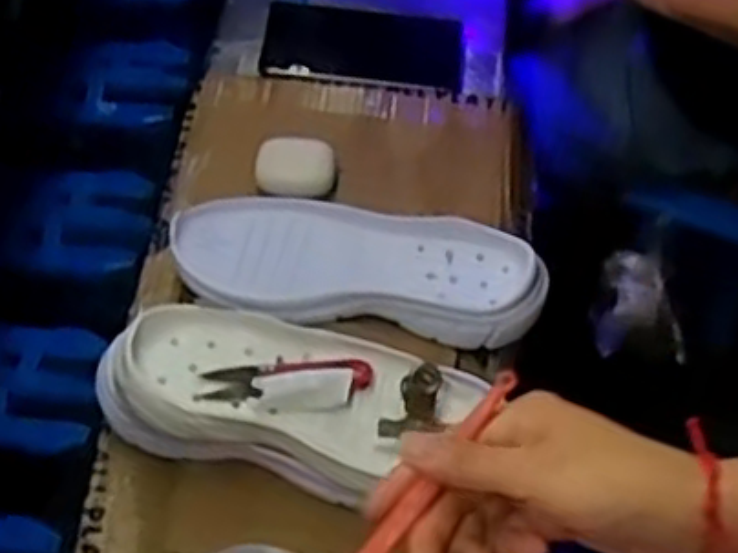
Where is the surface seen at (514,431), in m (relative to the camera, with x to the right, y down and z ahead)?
(0.061, 0.065, 0.451)

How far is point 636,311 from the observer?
109.6cm

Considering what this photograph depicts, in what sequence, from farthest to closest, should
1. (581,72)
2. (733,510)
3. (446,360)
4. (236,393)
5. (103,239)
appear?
(581,72)
(103,239)
(446,360)
(236,393)
(733,510)

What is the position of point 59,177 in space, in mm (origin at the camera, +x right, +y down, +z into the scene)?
(-245, -78, 850)

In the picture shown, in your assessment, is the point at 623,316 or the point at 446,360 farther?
the point at 623,316

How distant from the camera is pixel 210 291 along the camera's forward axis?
714mm

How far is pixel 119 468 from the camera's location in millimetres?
674

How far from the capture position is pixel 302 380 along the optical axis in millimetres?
640

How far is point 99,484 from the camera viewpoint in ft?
2.208

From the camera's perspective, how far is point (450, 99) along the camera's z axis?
837 mm

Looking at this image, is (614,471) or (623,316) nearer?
(614,471)

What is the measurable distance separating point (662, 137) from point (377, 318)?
0.452 meters

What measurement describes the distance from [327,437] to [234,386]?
6.2 cm

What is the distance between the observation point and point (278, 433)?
0.620 meters

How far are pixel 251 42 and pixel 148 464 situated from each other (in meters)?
0.367

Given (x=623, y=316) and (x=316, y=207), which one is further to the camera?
(x=623, y=316)

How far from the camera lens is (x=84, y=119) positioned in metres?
0.878

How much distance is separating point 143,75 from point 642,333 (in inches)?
21.80

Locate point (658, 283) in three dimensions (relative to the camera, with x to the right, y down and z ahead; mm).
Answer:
(292, 7, 1092)

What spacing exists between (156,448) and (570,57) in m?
0.582

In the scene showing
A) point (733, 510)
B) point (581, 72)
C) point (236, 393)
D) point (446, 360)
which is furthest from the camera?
point (581, 72)

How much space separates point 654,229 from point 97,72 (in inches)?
21.79

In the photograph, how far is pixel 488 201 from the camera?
79.4cm
